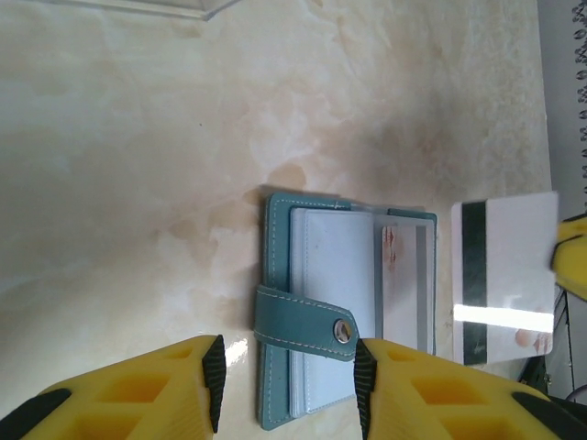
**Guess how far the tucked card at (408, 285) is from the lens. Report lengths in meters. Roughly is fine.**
0.23

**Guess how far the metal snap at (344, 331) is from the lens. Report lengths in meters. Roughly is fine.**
0.15

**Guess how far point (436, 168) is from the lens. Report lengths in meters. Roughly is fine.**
0.29

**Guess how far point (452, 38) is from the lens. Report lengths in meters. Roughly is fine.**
0.31

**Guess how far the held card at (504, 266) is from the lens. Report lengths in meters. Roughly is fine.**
0.17

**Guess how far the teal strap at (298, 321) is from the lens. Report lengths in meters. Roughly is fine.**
0.15

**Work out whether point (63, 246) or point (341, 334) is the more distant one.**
point (341, 334)

